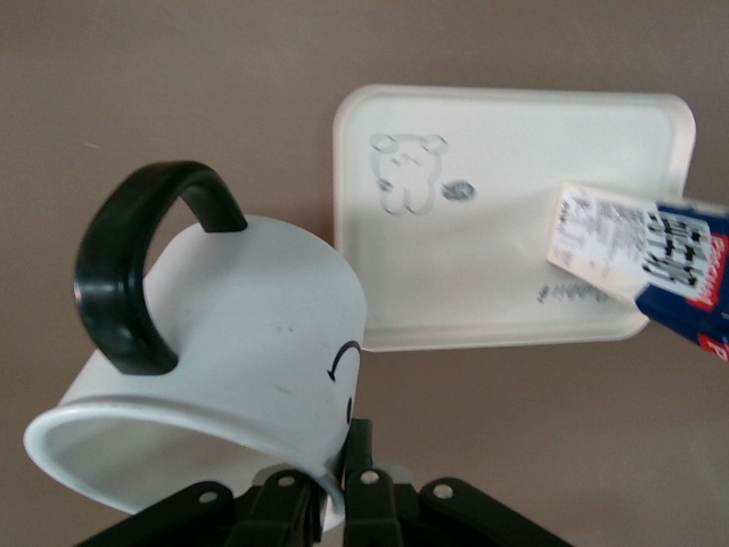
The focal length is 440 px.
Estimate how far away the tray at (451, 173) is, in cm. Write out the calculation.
Physical size ≈ 22.2 cm
Opposite edges: (514, 90), (514, 344)
Apparent size = 344 − 90 = 254 px
Distance from the camera = focal length × physical size ÷ apparent size = 440 × 22.2 ÷ 254 = 38.5 cm
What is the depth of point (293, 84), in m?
0.329
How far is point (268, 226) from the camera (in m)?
0.159
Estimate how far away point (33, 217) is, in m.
0.334
